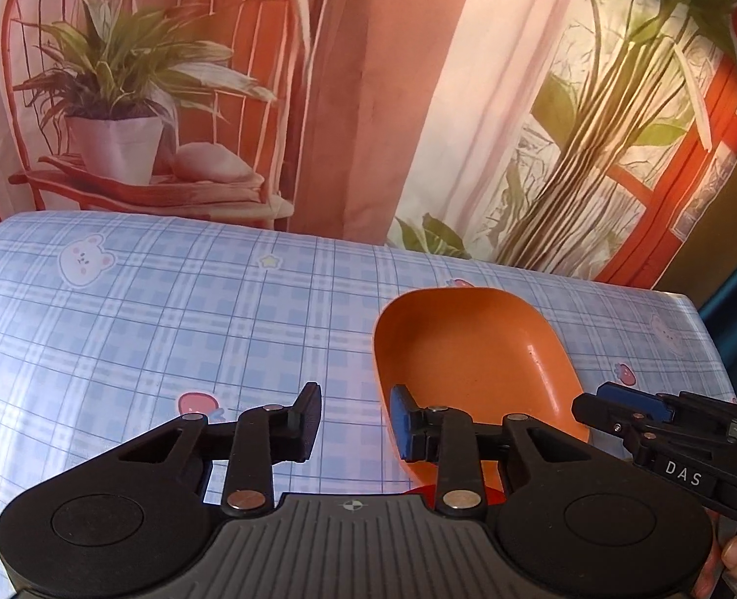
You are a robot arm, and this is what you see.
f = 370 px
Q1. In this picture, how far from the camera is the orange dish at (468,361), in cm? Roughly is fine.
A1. 25 cm.

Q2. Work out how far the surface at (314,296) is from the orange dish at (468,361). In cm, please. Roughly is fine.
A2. 12 cm.

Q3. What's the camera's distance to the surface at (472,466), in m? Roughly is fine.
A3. 0.07 m.

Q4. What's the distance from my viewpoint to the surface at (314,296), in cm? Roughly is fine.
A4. 27 cm.

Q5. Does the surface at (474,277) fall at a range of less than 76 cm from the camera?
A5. Yes.

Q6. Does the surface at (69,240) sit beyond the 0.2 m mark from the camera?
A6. Yes.

